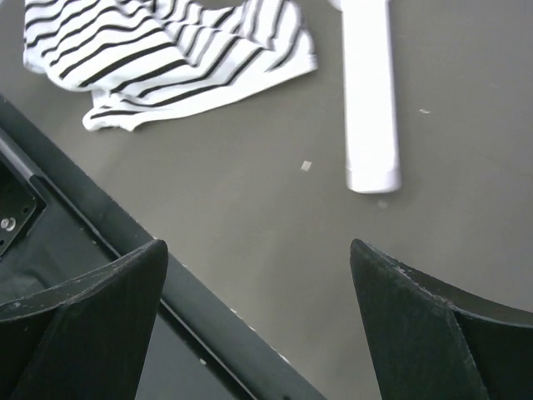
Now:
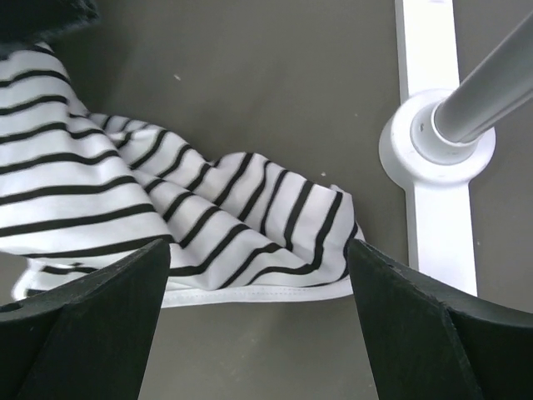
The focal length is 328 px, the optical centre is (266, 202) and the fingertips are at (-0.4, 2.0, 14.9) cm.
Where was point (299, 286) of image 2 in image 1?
[267, 69]
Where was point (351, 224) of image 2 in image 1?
[297, 19]
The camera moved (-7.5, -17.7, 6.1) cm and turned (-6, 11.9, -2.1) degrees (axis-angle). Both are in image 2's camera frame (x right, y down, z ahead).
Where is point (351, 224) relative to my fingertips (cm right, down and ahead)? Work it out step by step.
Match in image 1: (297, 19)
Lens distortion: small
Without the rotation = (297, 19) rotated by (6, -11.9, 2.1) degrees = (236, -29)
Shift in y = -29 − 224 = -253 px
Pixels from centre = -29 − 202 = -231 px
Depth = (focal length × move down − pixels from centre × move ahead) ÷ shift = (328 × (-17.7) − (-231) × 6.1) ÷ (-253) = (-5805.6 − (-1409.1)) ÷ (-253) = -4396.5 ÷ (-253) = 17.4 cm
Right of the camera = (x − centre x) × depth ÷ focal length = (351 − 266) × 17.4 ÷ 328 = 4.5 cm
Down from the camera = (y − centre y) × depth ÷ focal length = (224 − 202) × 17.4 ÷ 328 = 1.2 cm
From the fingertips = (right, down, depth) − fingertips = (4.5, 1.2, 17.4) − (-0.4, 2.0, 14.9) = (4.9, -0.8, 2.5) cm
Between the fingers? no
